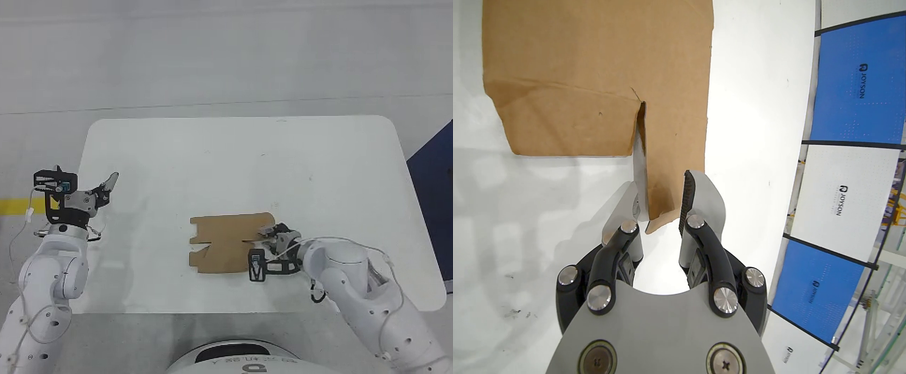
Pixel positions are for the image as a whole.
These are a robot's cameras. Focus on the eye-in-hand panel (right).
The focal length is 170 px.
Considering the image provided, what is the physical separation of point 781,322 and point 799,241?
1489 millimetres

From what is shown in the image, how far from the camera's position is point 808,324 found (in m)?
2.42

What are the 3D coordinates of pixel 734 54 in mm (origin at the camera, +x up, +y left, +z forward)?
(152, -79, 182)

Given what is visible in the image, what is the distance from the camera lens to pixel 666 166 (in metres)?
0.15

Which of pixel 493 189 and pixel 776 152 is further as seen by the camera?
pixel 776 152

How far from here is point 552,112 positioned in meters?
0.10

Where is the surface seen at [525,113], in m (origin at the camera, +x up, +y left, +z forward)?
(0.039, 0.073, 0.089)

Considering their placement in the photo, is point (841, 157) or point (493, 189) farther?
point (841, 157)

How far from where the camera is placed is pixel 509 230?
9.7 centimetres

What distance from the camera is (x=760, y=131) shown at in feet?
0.82

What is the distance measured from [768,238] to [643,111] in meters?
0.37

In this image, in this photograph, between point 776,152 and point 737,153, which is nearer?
point 737,153

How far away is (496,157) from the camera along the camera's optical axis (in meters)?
0.09

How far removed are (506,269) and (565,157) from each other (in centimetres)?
7.4

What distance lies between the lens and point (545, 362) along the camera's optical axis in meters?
0.12

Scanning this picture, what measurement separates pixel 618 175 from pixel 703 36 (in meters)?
0.15

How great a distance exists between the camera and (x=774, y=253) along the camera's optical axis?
16.10 inches
